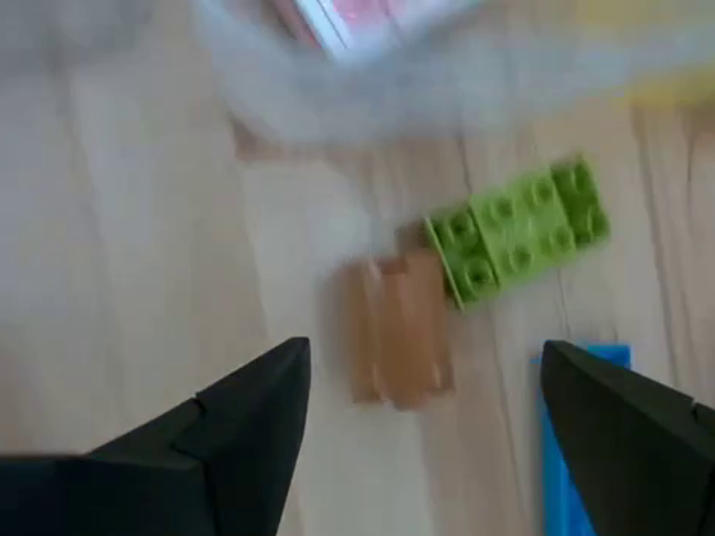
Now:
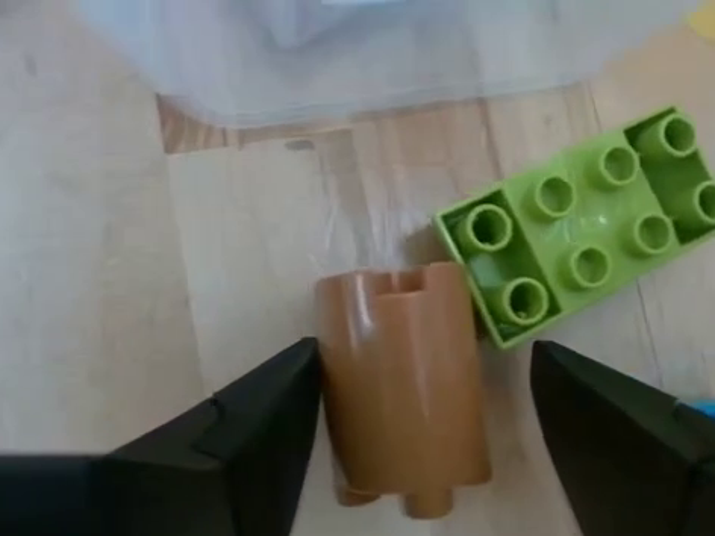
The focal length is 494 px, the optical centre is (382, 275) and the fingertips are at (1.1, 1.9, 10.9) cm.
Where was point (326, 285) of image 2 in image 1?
[351, 267]
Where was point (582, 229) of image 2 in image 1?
[518, 233]
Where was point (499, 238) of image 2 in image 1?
[466, 235]
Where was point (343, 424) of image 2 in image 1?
[355, 356]
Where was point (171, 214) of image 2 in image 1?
[246, 210]
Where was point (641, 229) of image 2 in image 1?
[554, 237]
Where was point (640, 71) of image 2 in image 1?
[564, 123]
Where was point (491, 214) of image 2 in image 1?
[462, 219]
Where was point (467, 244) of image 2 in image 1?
[445, 239]
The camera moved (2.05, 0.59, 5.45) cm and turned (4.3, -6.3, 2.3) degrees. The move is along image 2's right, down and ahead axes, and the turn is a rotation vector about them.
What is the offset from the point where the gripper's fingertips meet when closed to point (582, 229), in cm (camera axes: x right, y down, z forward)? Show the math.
Match in image 1: (518, 233)
Lens distortion: small
Corrected for the turn = (518, 233) rotated by (-4.3, 6.3, -2.3) degrees = (577, 263)
Disparity in y = 263 - 229 = 34 px
Pixels from centre = 263 - 275 = -12 px
Depth = (focal length * move down - pixels from centre * move ahead) / disparity = (494 * 0.59 - (-12) * 5.45) / 34 = (291.46 - (-65.4)) / 34 = 356.86 / 34 = 10.5 cm
Right of the camera = (x - centre x) * depth / focal length = (582 - 382) * 10.5 / 494 = 4.3 cm
Down from the camera = (y - centre y) * depth / focal length = (229 - 275) * 10.5 / 494 = -1.0 cm
From the fingertips = (right, down, depth) - fingertips = (4.3, -1.0, 10.5) - (1.1, 1.9, 10.9) = (3.2, -2.9, -0.4) cm
If I closed now, would that point be between the fingertips? no
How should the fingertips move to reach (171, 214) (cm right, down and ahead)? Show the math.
Match in image 1: (246, 210)
Lens distortion: small
Corrected for the turn = (246, 210) rotated by (-4.3, 6.3, -2.3) degrees = (302, 253)
Disparity in x = 302 - 171 = 131 px
Pixels from centre = 302 - 382 = -80 px
Depth = (focal length * move right - pixels from centre * move ahead) / disparity = (494 * 2.05 - (-80) * 5.45) / 131 = (1012.7 - (-436)) / 131 = 1448.7 / 131 = 11.1 cm
Right of the camera = (x - centre x) * depth / focal length = (171 - 382) * 11.1 / 494 = -4.7 cm
Down from the camera = (y - centre y) * depth / focal length = (214 - 275) * 11.1 / 494 = -1.4 cm
From the fingertips = (right, down, depth) - fingertips = (-4.7, -1.4, 11.1) - (1.1, 1.9, 10.9) = (-5.8, -3.3, 0.2) cm
If I closed now, would that point be between the fingertips? no
